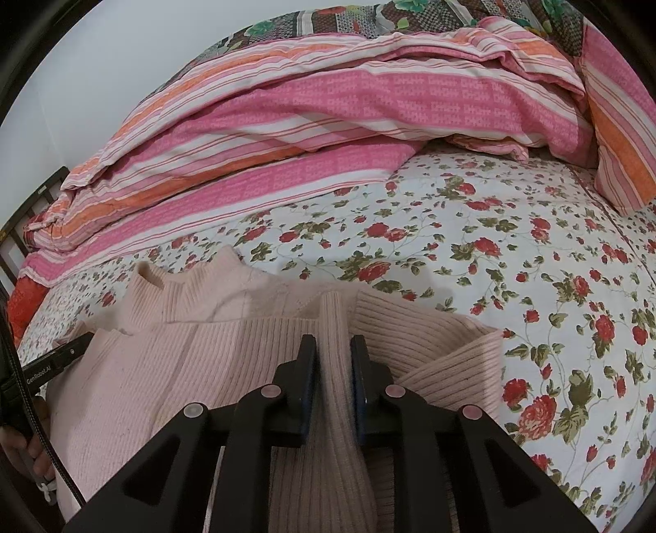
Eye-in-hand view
Range to the point at 412,420, in centimetres?
6.2 centimeters.

Distance of the point at 391,411 from the lens, in centimetres?
7.0 centimeters.

I want to know how far the point at 232,225 is from the camera. In centimetres, please.
26.8 centimeters.

For the log: distance between the point at 412,420 and the point at 297,157, in centimetres?
31.8 centimeters.

Is the point at 504,393 or is the point at 306,242 the farther one from the camera?
The point at 306,242.

